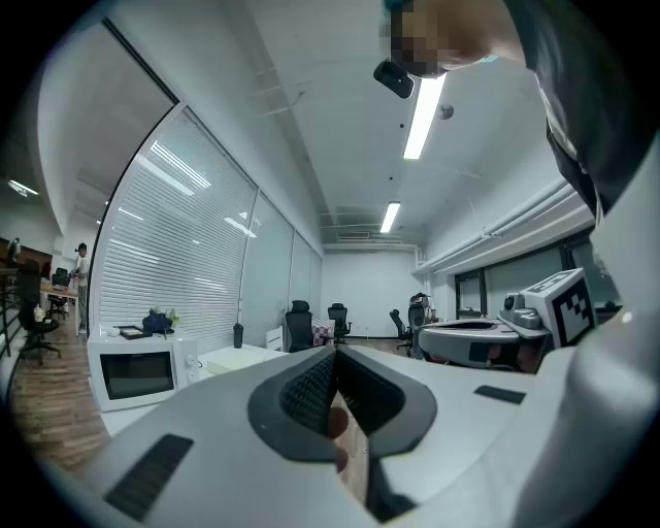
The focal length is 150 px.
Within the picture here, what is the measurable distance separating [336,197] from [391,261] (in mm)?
2540

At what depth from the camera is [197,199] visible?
2.750 feet

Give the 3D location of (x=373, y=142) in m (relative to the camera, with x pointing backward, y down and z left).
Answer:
(-1.926, -1.839, -0.624)

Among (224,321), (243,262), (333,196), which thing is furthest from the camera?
(333,196)

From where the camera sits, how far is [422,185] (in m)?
2.576

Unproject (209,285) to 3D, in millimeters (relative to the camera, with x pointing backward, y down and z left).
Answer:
(-985, 144, 911)

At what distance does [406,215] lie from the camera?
11.735ft

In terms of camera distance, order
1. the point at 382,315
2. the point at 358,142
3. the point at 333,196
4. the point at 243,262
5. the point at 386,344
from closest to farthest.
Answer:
the point at 243,262
the point at 358,142
the point at 333,196
the point at 386,344
the point at 382,315

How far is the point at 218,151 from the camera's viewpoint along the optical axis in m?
0.927

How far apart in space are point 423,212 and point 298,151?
3082 mm

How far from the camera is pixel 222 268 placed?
112.0 cm

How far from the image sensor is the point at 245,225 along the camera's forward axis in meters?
1.400

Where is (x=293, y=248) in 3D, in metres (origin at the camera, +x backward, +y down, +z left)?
(-2.592, -0.304, 0.655)

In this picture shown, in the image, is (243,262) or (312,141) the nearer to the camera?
(243,262)

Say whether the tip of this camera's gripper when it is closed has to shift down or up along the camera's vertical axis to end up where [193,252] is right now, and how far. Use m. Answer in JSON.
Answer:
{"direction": "up", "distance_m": 0.146}

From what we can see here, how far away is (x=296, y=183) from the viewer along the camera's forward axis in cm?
251.7

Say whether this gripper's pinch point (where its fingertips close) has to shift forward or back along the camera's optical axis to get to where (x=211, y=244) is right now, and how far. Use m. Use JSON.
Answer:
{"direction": "forward", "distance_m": 0.897}

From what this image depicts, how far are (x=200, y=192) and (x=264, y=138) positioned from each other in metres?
1.186

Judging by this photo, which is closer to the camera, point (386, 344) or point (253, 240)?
point (253, 240)

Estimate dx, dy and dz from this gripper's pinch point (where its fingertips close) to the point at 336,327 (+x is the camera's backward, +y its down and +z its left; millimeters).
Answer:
(-3577, 1469, -109)

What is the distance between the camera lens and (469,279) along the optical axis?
2861 millimetres

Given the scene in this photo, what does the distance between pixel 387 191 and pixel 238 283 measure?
307.5 cm

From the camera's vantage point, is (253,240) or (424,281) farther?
(424,281)

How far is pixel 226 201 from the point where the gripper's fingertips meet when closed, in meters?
1.483

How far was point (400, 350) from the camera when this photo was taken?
3330mm

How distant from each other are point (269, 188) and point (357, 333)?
13.245 feet

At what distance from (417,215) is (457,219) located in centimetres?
99.0
